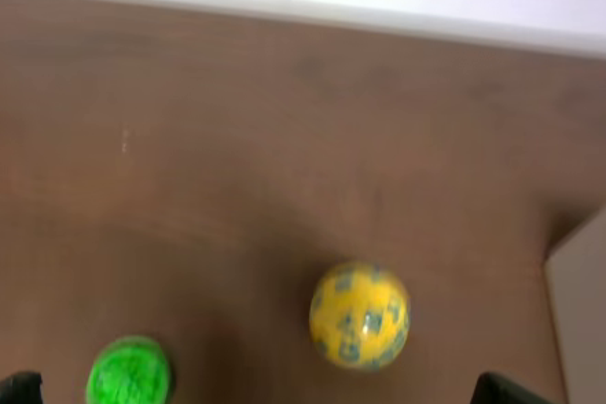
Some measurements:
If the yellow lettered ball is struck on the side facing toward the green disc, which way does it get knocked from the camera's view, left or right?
right
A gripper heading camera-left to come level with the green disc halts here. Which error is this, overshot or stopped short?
stopped short
